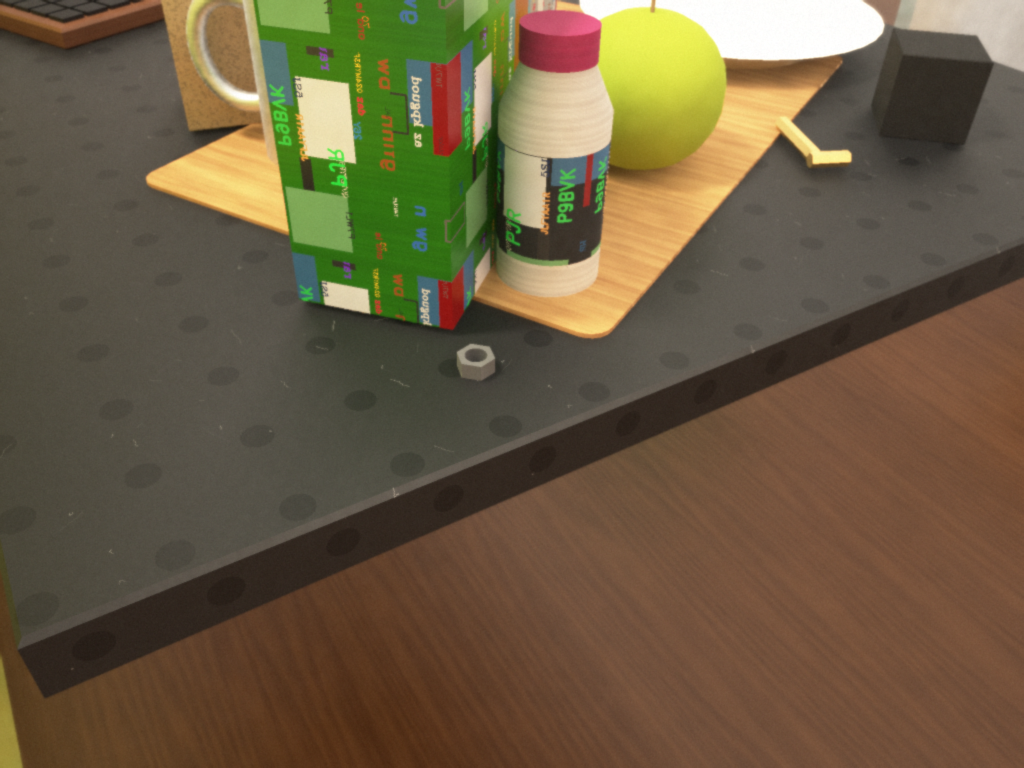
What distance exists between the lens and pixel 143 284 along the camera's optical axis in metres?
0.374

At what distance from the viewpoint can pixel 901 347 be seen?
1.682 metres

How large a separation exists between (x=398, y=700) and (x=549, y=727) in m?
0.187

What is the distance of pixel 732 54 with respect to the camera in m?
0.597

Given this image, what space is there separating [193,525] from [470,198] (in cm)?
15.4

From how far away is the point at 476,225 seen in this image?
1.152 ft

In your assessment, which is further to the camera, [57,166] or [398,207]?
[57,166]

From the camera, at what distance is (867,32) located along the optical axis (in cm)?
59.5

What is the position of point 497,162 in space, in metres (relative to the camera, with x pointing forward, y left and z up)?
(0.355, 0.006, 0.089)

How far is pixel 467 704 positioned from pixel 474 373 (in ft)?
2.807

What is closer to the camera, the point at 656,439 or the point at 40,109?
the point at 40,109

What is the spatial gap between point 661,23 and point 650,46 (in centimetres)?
1.7

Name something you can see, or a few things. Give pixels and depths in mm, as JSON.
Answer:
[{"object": "nut", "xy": [475, 362], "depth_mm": 326}, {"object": "hex key", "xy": [809, 148], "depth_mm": 475}]

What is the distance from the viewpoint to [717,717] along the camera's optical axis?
107.8 cm

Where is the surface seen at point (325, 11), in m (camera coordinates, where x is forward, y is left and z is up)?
(0.284, 0.060, 0.120)

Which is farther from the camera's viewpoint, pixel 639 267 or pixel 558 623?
pixel 558 623

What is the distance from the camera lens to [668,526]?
1.317 metres

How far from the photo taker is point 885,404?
1549mm
